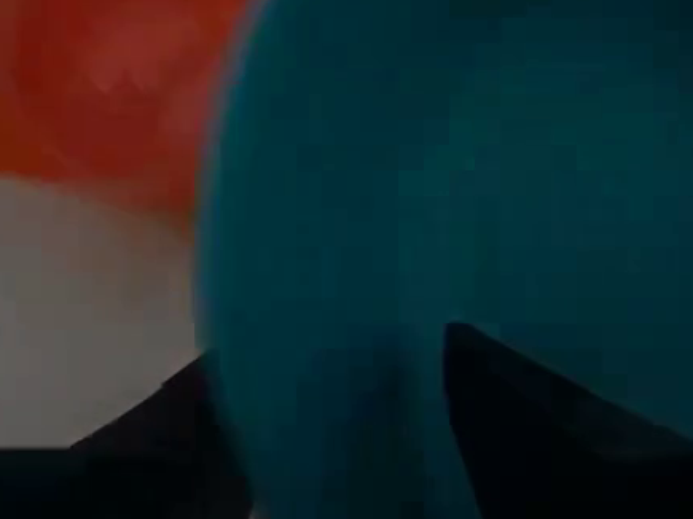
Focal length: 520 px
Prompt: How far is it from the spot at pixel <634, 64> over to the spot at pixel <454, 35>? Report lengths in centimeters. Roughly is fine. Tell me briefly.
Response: ~4 cm

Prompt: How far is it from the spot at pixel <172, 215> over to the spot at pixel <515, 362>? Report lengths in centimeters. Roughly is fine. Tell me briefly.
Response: ~9 cm

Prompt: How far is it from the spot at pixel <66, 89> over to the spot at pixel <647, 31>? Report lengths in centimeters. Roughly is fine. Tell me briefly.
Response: ~15 cm

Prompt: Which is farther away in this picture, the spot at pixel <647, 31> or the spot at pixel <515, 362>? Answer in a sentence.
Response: The more distant is the spot at pixel <647, 31>.

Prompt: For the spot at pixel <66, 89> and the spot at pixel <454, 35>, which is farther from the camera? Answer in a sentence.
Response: The spot at pixel <66, 89> is more distant.

